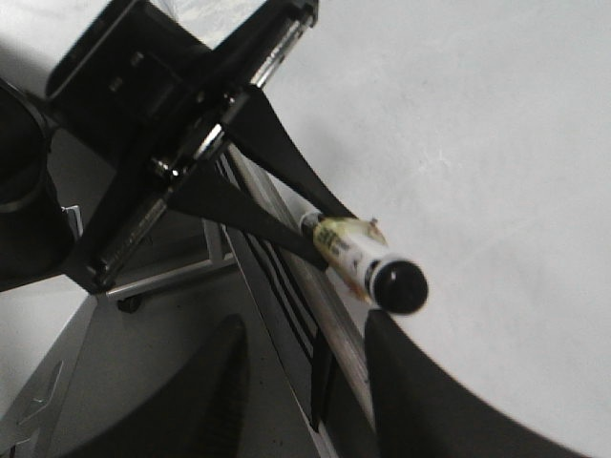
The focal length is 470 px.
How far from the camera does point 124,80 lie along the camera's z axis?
0.586 ft

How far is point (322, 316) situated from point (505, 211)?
125 millimetres

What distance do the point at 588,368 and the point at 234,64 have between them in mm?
198

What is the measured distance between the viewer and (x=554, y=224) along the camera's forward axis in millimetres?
224

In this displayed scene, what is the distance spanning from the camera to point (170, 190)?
0.625 feet

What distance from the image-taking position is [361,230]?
17.4cm

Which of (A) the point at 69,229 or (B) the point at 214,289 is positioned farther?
(B) the point at 214,289

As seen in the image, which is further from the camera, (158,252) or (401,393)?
(158,252)

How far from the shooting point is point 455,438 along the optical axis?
63mm

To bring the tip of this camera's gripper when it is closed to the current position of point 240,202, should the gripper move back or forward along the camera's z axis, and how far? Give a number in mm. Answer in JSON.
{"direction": "forward", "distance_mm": 81}

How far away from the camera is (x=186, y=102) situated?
186mm

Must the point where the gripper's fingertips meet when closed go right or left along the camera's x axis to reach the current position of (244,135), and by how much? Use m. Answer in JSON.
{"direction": "left", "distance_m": 0.028}

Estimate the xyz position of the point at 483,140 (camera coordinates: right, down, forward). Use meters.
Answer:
(0.096, -0.043, 0.258)

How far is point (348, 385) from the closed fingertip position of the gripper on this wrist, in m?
0.181

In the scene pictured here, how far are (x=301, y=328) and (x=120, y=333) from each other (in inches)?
43.33

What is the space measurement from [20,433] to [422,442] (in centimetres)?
46.2

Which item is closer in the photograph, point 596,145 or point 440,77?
point 596,145

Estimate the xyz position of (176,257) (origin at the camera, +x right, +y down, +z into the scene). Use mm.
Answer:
(-386, 110, 1356)

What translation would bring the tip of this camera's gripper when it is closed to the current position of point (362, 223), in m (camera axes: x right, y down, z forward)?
(0.020, -0.030, 0.066)

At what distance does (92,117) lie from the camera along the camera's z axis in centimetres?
18.2

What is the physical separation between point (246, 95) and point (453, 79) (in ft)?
0.474

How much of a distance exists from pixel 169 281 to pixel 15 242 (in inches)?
38.75

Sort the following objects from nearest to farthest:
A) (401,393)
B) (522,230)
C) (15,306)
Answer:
(401,393) → (522,230) → (15,306)

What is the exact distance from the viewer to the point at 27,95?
213 millimetres

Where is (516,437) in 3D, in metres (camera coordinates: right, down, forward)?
(0.028, 0.029, 0.063)

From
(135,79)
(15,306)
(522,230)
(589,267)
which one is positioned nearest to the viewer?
(135,79)

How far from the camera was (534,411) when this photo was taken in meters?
0.211
